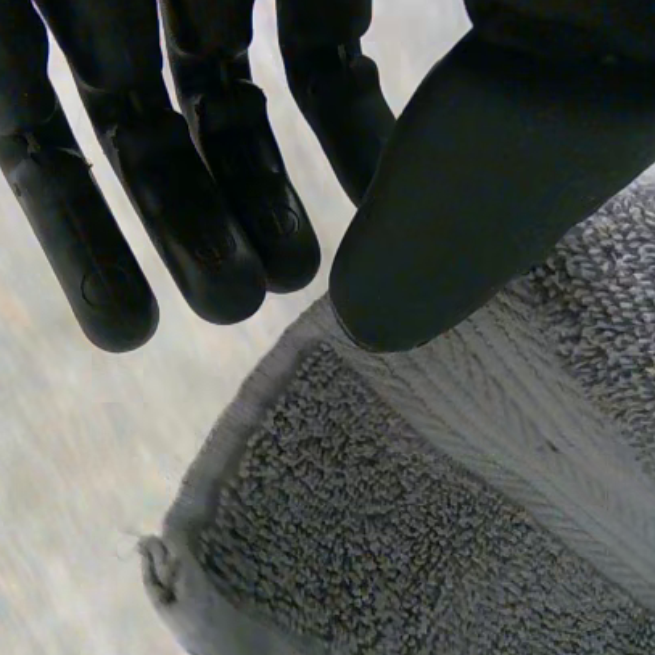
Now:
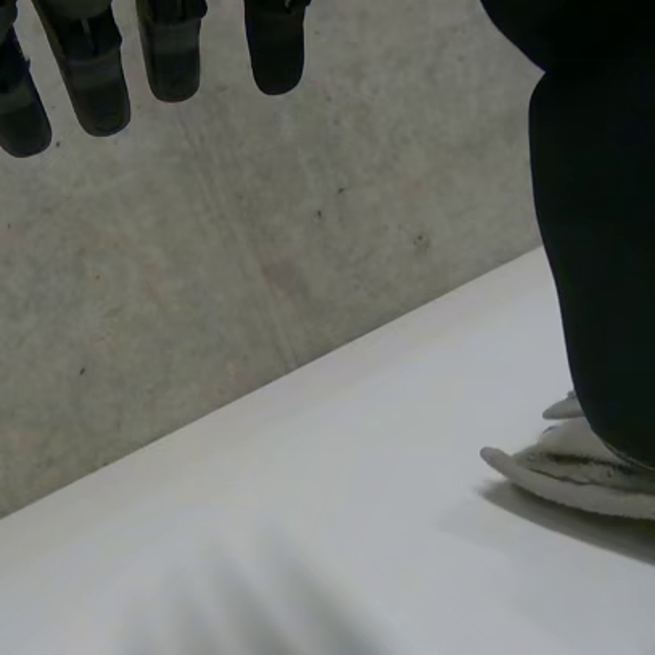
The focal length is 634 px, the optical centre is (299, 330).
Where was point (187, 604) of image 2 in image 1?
out of view
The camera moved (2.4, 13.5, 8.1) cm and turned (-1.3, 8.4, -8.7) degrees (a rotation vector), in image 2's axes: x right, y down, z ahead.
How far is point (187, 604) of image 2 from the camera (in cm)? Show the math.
Match in image 1: out of view, so can't triangulate
Estimated depth ≈ 32.8 cm
